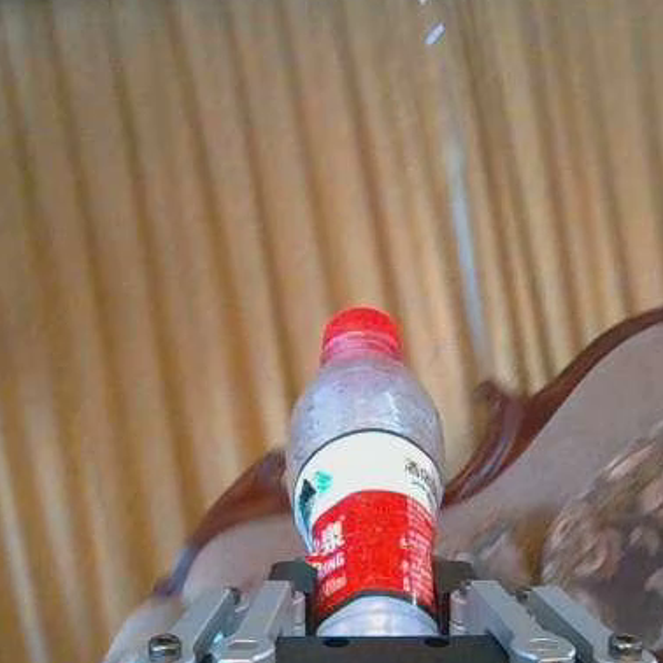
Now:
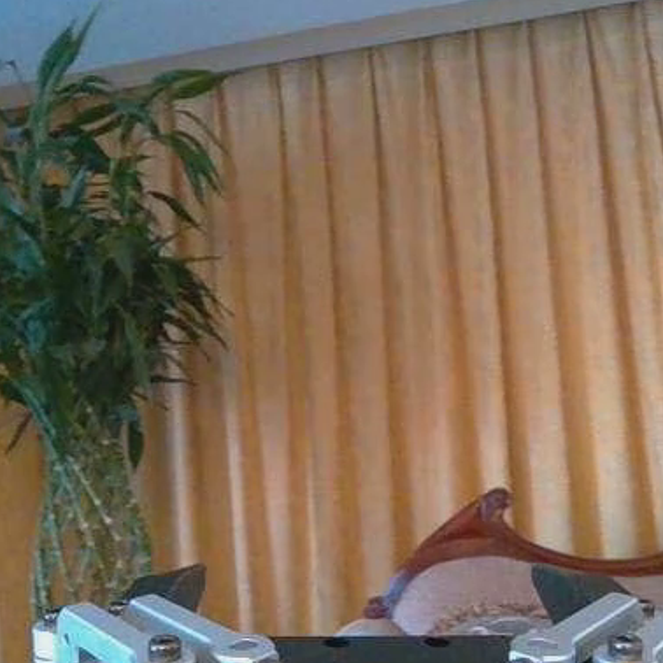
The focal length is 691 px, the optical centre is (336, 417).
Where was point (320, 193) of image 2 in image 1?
[61, 146]
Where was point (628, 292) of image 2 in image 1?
[389, 241]
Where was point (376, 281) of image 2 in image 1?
[135, 242]
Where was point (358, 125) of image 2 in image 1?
[97, 69]
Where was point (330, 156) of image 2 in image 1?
[69, 104]
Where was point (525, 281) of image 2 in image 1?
[290, 235]
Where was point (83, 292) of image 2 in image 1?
out of view
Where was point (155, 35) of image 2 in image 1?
out of view
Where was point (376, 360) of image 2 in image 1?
[144, 326]
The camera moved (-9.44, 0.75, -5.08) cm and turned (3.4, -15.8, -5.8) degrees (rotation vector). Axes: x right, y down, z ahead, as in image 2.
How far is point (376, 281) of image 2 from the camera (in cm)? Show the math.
Same point in image 1: (135, 242)
Lens distortion: small
Without the rotation = (135, 242) rotated by (-3.4, 15.8, 5.8) degrees = (348, 282)
Disparity in x = 348 - 376 = -28 px
Pixels from centre = 348 - 336 = 12 px
Depth = (focal length · move right - pixels from centre · move ahead) / disparity = (691 · (-9.44) - 12 · (-5.08)) / (-28) = (-6523.04 - (-60.96)) / (-28) = -6462.08 / (-28) = 230.8 cm
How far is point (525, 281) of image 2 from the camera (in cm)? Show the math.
Same point in image 1: (290, 235)
Lens distortion: small
Without the rotation = (290, 235) rotated by (-3.4, 15.8, 5.8) degrees = (499, 281)
Disparity in x = 499 - 525 = -26 px
Pixels from centre = 499 - 336 = 163 px
Depth = (focal length · move right - pixels from centre · move ahead) / disparity = (691 · (-9.44) - 163 · (-5.08)) / (-26) = (-6523.04 - (-828.04)) / (-26) = -5695 / (-26) = 219.0 cm
